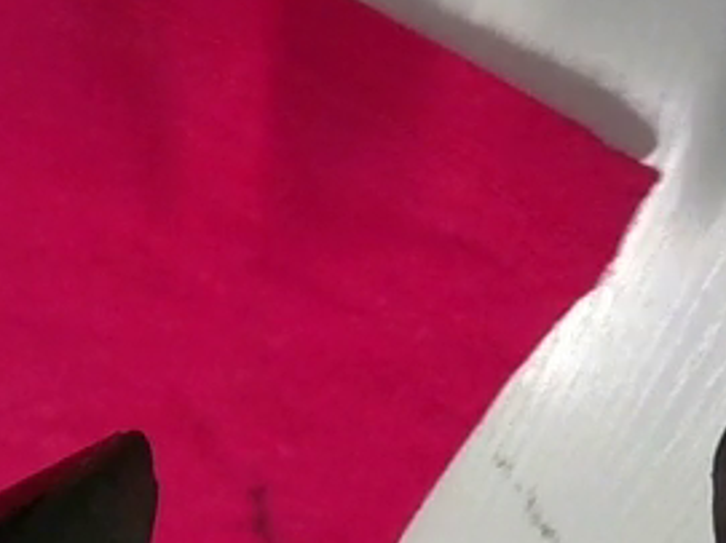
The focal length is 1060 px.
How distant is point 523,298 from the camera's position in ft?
0.584

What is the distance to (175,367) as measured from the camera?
0.199 metres

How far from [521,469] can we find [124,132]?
0.097 m

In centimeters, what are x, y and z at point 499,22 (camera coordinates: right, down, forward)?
(2.0, -3.5, 15.1)

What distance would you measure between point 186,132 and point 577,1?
0.063 metres

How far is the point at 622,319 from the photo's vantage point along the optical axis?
0.586 feet

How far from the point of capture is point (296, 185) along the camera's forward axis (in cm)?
17.2

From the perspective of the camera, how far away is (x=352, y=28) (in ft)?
0.507

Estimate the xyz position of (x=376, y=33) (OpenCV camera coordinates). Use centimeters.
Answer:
(0.2, -3.4, 15.4)

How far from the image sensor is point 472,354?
0.187m

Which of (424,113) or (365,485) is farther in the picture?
(365,485)

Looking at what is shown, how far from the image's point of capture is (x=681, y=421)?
19.0cm

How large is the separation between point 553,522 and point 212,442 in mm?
71

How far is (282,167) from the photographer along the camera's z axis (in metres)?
0.170

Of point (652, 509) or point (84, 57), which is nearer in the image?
point (84, 57)

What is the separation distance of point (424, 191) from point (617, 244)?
0.107ft

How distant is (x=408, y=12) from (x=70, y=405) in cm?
10.6

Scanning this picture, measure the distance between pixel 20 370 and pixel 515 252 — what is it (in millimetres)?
98

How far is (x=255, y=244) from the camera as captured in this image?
0.590 ft

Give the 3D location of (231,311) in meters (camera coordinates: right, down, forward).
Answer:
(-0.023, 0.007, 0.189)

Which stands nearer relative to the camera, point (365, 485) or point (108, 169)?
point (108, 169)
